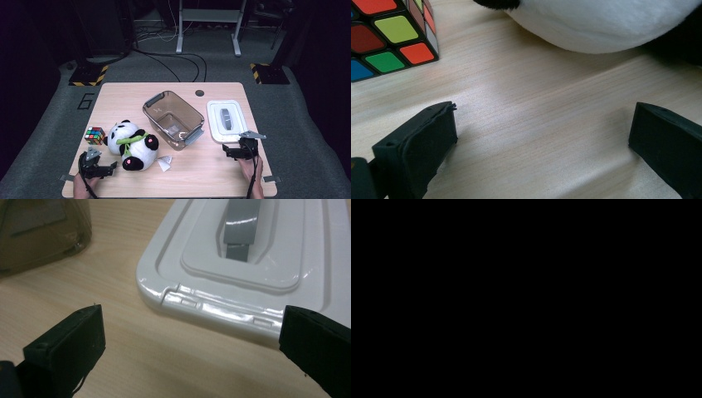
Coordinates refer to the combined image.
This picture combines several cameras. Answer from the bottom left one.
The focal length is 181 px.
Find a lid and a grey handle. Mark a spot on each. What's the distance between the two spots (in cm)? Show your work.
Lid: at (248, 261), depth ≈ 15.6 cm
Grey handle: at (240, 225), depth ≈ 14.4 cm
Gap across the image ≈ 2.9 cm
Depth gap = 15.6 − 14.4 = 1.2 cm
Total distance = √(gap across the image² + depth gap²) = √(2.9² + 1.2²) = 3.1 cm
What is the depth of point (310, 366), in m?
0.069
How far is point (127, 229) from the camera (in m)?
0.208
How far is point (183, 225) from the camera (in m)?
0.189
